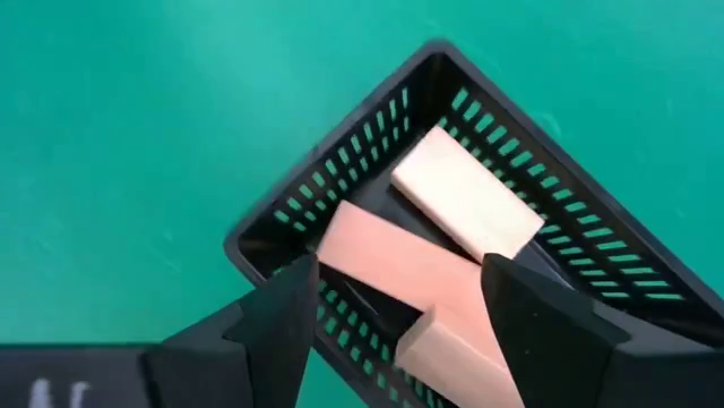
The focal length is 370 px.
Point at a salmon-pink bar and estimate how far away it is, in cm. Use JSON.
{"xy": [390, 263], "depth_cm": 16.0}
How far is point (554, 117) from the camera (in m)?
0.189
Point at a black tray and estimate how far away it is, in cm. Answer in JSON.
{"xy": [588, 261], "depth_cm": 15.7}
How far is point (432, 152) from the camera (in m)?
0.151
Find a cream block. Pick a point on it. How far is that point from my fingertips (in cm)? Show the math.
Where the fingertips would meet: pixel (398, 269), depth ≈ 10.9 cm
Cream block: pixel (464, 204), depth ≈ 15.2 cm
Forward = object depth − fingertip depth = 15.2 − 10.9 = 4.3 cm
Right of the fingertips ≈ 3.2 cm
Down from the fingertips ≈ -2.0 cm
Straight-line distance = √(forward² + right² + down²) = √(4.3² + 3.2² + (-2.0)²) = 5.7 cm
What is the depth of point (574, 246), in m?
0.154
